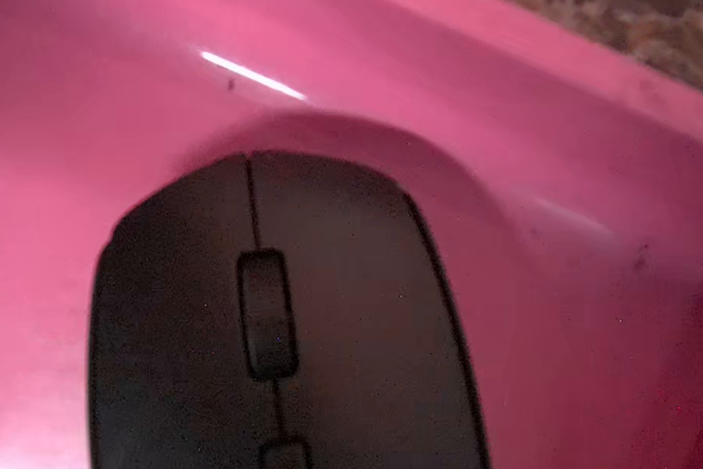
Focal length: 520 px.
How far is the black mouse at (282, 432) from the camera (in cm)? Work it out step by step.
True span ≈ 5.4 cm
Edge pixels: (90, 435), (482, 430)
Apparent span = √((482 − 90)² + (435 − 430)²) = 392 px
Distance = focal length × true span / apparent span = 520 × 5.4 / 392 = 7.2 cm
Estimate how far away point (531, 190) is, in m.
0.097
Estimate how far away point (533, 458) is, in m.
0.104
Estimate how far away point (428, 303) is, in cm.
7.7
